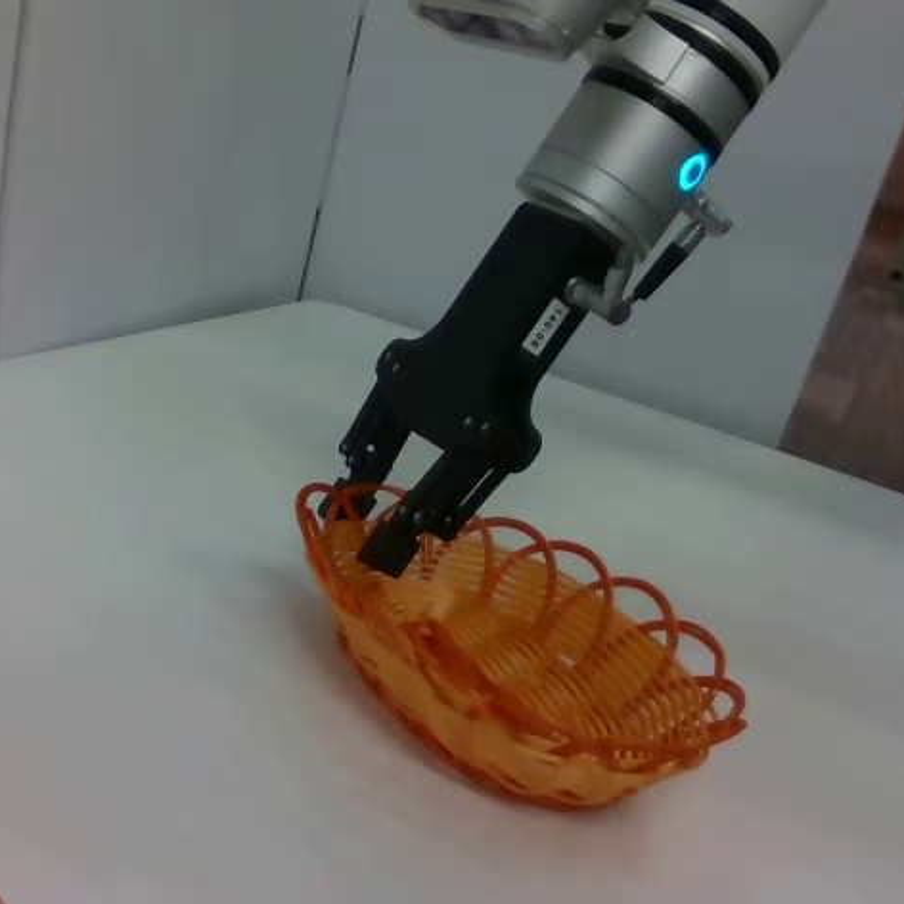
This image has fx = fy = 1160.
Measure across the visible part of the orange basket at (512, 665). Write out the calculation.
True size ≈ 15.0 cm
Opposite edges: (306, 538), (703, 762)
Size in the image = √((703 - 306)² + (762 - 538)²) = 456 px
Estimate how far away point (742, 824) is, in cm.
38.9
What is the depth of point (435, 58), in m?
0.868
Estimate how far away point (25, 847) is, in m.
0.308
